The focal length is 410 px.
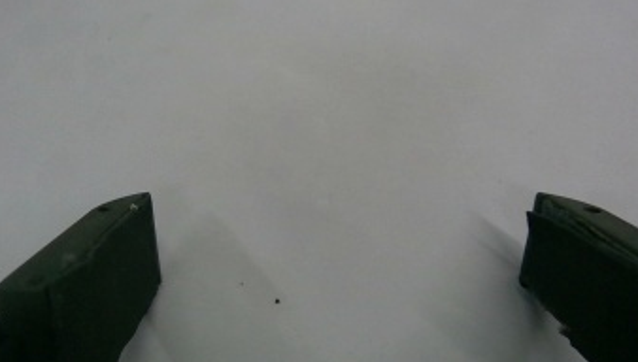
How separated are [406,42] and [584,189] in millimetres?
68

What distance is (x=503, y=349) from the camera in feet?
0.303

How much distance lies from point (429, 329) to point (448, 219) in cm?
2.8

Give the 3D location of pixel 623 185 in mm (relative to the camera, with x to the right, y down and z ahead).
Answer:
(82, 1, 113)

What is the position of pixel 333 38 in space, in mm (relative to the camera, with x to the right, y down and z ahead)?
(5, -47, 136)

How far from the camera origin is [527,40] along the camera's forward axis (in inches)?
5.43

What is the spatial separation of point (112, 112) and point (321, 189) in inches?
2.64

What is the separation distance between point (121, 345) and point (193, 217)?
4.0cm

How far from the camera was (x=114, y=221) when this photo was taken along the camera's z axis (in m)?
0.072

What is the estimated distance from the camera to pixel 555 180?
11.3 cm

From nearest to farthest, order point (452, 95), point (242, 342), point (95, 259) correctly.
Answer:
point (95, 259) → point (242, 342) → point (452, 95)

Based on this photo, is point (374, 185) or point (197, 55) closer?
point (374, 185)

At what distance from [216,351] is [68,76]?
9.7 cm

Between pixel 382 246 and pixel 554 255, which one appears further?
pixel 382 246

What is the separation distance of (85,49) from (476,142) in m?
0.126

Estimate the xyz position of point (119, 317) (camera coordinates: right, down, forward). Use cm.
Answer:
(-3.5, 2.4, 7.0)

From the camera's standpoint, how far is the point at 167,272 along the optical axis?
0.098 m

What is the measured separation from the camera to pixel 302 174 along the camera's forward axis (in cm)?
11.2

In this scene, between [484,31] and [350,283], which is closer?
[350,283]

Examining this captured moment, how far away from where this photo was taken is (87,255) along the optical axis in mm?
62

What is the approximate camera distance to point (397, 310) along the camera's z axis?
0.096 m

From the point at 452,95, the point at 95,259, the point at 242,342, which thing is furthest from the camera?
the point at 452,95

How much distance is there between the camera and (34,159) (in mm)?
111
